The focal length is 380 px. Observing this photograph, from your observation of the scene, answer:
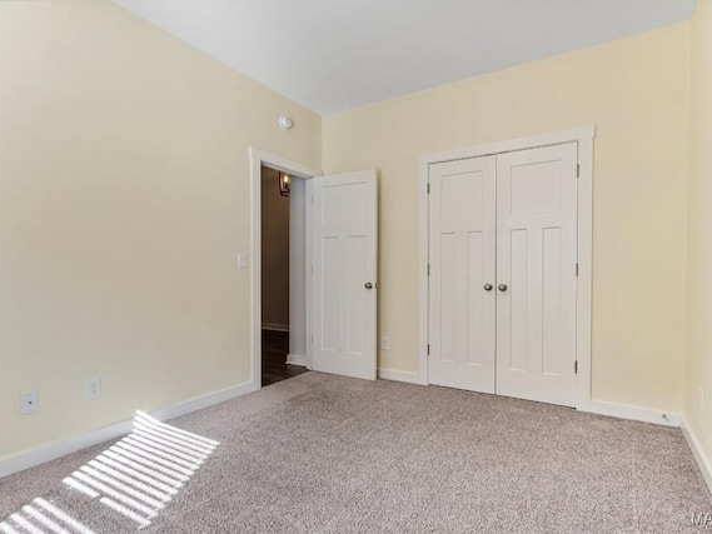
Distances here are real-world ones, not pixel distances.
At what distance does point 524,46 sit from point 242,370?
3330mm

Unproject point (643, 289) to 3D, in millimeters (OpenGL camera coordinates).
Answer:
(1962, -153, -2537)

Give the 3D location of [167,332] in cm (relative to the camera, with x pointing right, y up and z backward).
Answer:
(-131, -45, -272)

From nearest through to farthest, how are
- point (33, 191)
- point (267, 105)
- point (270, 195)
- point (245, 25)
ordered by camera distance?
point (33, 191)
point (245, 25)
point (267, 105)
point (270, 195)

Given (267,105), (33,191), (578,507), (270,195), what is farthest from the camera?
(270,195)

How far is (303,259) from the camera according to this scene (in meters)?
4.20

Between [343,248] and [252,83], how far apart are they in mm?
1650

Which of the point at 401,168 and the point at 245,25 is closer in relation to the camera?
the point at 245,25

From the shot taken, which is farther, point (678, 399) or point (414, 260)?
point (414, 260)

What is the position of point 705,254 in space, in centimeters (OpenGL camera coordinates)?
(185, 7, -196)

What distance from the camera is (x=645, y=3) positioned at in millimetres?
2240

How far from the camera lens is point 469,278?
3228 millimetres

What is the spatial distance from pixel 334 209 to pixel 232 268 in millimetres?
1214

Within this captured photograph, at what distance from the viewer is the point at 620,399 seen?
103 inches

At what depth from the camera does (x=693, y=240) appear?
87.4 inches

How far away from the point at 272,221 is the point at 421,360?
3.90 metres

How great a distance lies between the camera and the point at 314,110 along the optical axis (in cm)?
394

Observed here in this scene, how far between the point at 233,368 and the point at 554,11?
340 centimetres

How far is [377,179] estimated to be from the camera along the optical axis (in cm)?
370

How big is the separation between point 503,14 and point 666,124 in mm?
1304

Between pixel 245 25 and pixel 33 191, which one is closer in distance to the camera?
pixel 33 191

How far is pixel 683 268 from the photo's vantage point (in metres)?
2.42

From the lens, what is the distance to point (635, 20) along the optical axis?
241cm
